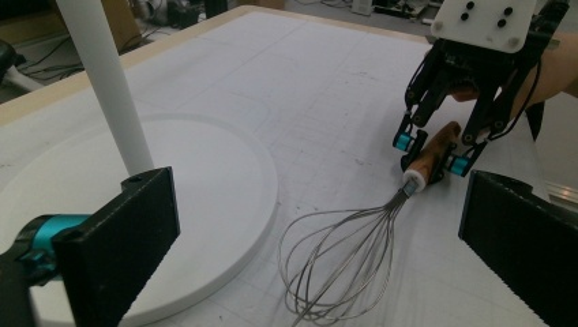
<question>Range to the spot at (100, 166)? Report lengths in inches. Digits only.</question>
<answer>9.6</answer>
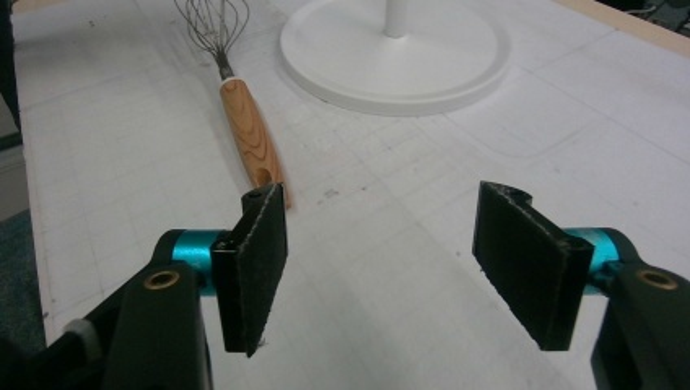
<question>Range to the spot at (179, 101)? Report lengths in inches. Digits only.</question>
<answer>11.2</answer>
